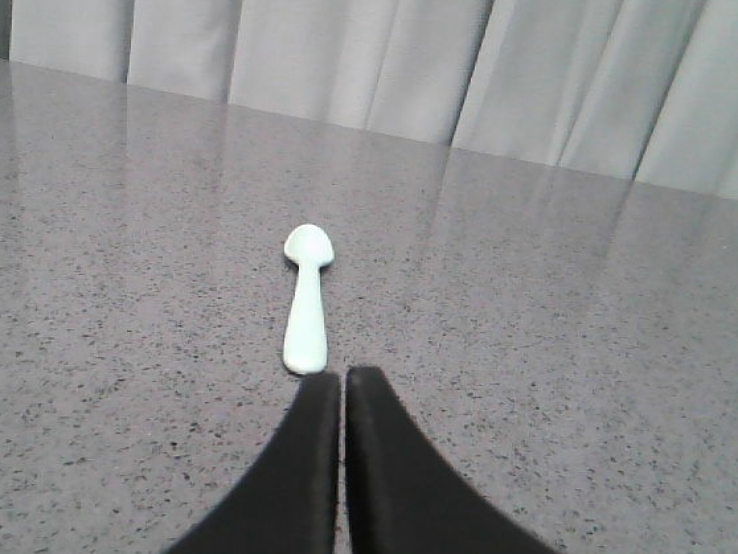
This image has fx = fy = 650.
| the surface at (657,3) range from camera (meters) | 0.727 |
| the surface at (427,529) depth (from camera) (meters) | 0.072 |
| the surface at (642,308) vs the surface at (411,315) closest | surface at (411,315) |
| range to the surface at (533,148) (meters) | 0.803 |
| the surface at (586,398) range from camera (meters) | 0.352 |
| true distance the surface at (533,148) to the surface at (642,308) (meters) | 0.377 |
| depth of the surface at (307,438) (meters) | 0.092 |
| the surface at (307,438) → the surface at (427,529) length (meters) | 0.025 |
